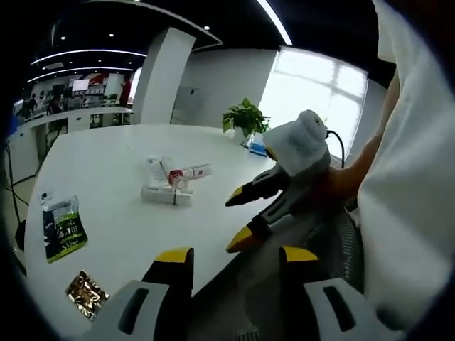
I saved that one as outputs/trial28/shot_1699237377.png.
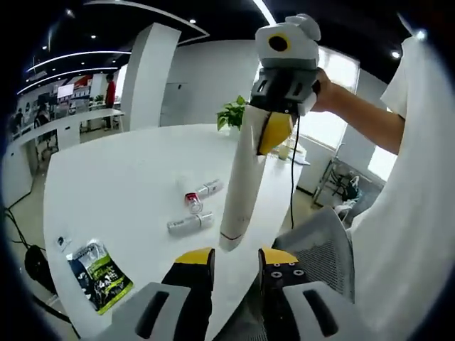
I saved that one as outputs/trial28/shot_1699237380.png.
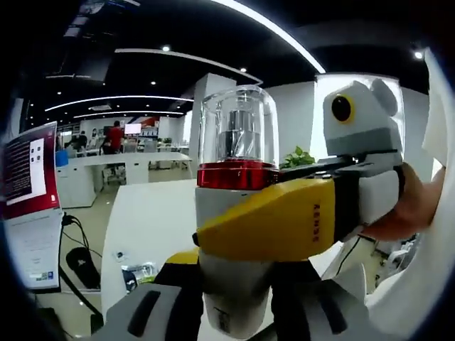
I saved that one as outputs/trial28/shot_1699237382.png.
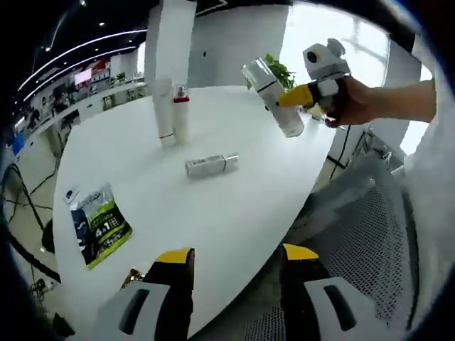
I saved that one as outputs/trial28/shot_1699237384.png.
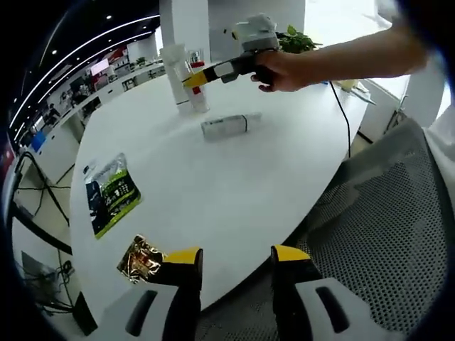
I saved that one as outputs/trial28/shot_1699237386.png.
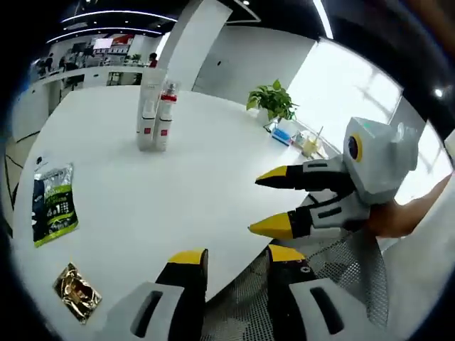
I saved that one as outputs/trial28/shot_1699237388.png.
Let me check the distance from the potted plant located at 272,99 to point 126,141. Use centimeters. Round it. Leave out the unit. 96
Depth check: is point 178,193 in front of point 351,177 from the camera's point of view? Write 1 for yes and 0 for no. 0
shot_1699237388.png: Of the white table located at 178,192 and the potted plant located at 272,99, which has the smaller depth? white table
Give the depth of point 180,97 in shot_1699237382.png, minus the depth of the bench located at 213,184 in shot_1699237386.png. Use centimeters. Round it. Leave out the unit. 423
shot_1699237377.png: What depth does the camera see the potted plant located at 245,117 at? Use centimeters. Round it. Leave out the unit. 109
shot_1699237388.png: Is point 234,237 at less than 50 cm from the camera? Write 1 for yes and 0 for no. 1
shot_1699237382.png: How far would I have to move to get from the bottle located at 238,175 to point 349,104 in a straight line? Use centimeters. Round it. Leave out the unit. 12
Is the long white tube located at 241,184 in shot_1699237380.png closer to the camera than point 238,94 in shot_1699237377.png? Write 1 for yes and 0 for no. 1
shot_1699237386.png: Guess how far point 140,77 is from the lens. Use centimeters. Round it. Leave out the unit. 300
